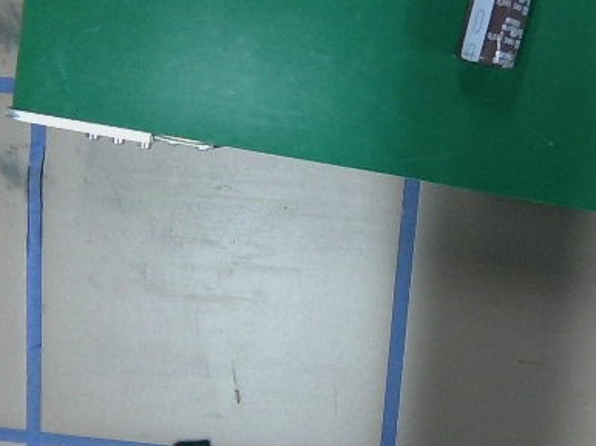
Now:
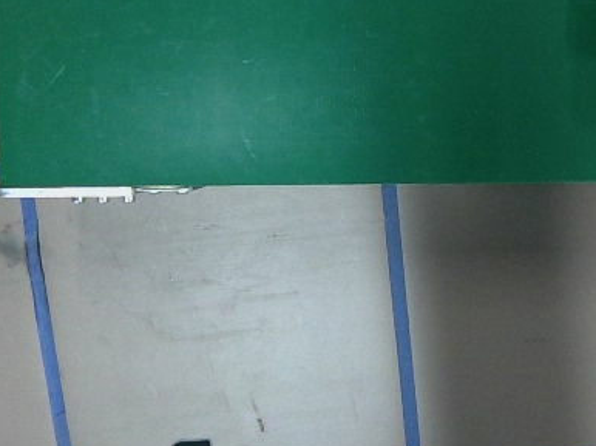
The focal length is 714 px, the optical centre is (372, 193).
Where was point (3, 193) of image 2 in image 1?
[15, 115]
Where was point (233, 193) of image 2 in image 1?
[252, 157]
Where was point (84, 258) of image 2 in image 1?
[86, 195]
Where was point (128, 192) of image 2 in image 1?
[146, 138]
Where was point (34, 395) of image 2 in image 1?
[12, 324]
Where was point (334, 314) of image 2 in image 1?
[332, 298]
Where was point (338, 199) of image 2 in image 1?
[358, 183]
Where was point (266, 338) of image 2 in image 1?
[258, 310]
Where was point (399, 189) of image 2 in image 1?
[422, 184]
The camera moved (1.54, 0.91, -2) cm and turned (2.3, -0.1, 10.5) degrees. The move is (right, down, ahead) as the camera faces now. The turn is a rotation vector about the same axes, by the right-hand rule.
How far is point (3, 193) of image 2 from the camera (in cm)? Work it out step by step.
In image 1: (15, 115)
Lens distortion: small
Without the rotation = (15, 115) rotated by (-2.3, 0.1, -10.5) degrees = (12, 210)
Parallax in y = 210 - 193 = 17 px
Pixels from centre = 210 - 193 = 17 px
Depth = (focal length * move down - pixels from centre * move ahead) / parallax = (714 * 0.91 - 17 * (-2)) / 17 = (649.74 - (-34)) / 17 = 683.74 / 17 = 40.2 cm
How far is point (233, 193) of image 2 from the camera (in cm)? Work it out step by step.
In image 1: (252, 157)
Lens distortion: small
Without the rotation = (252, 157) rotated by (-2.3, 0.1, -10.5) degrees = (251, 208)
Parallax in x = 251 - 233 = 18 px
Pixels from centre = 251 - 372 = -121 px
Depth = (focal length * move right - pixels from centre * move ahead) / parallax = (714 * 1.54 - (-121) * (-2)) / 18 = (1099.56 - 242) / 18 = 857.56 / 18 = 47.6 cm
